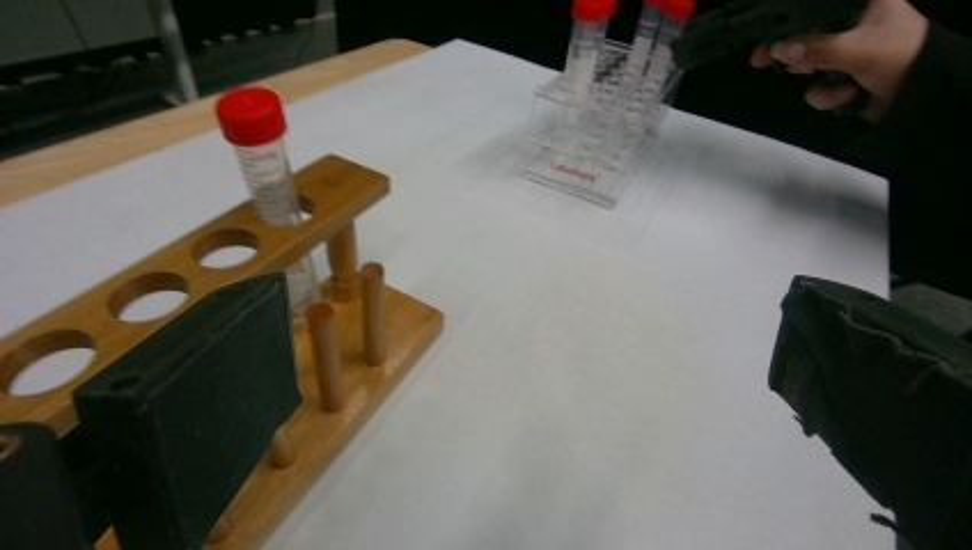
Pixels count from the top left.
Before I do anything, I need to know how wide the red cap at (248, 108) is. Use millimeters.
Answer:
19
